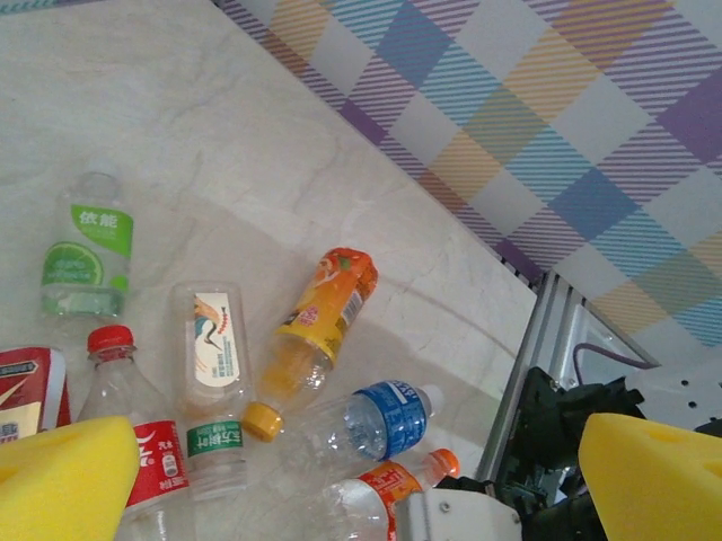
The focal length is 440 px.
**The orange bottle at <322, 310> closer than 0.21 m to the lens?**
no

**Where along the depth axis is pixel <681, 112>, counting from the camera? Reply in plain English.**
It's about 0.532 m away.

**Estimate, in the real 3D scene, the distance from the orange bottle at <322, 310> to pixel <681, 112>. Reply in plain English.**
approx 0.502 m

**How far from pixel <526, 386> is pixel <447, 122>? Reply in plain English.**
That's roughly 0.399 m.

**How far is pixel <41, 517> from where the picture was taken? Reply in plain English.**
0.066 m.

